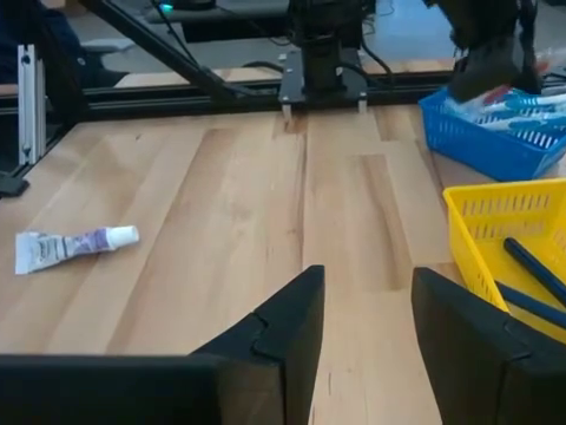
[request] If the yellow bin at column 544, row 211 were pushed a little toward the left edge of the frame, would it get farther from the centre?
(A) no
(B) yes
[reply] (A) no
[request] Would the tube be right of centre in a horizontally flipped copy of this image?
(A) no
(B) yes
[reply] (B) yes
